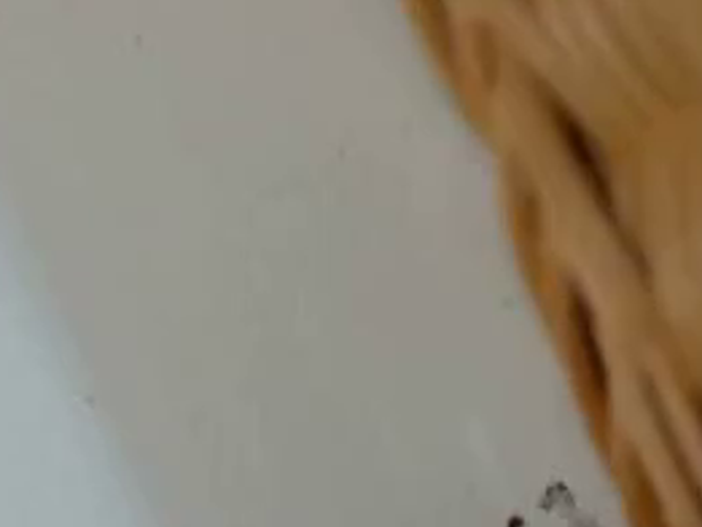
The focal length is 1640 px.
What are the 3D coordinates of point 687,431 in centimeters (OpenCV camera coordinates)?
(2.6, 1.3, 12.6)

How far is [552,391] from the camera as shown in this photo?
142 mm

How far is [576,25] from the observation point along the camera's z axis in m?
0.127

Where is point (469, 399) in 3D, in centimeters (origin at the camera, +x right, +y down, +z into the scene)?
(1.0, 1.2, 14.0)

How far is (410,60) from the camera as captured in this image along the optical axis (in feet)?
0.476

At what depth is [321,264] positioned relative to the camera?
5.43 inches

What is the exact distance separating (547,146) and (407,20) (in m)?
0.020

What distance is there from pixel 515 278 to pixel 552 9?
1.01 inches

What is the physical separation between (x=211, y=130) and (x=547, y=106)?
0.027m

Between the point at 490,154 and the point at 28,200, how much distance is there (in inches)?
1.55

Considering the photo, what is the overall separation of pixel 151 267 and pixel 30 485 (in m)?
0.020

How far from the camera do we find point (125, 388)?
0.129 meters

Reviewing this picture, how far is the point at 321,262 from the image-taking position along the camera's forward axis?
13.8cm

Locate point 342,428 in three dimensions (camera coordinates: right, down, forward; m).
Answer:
(-0.001, 0.014, 0.136)

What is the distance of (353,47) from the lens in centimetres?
14.4

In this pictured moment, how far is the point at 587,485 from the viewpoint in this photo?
14.0 cm

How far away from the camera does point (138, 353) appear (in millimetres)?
130
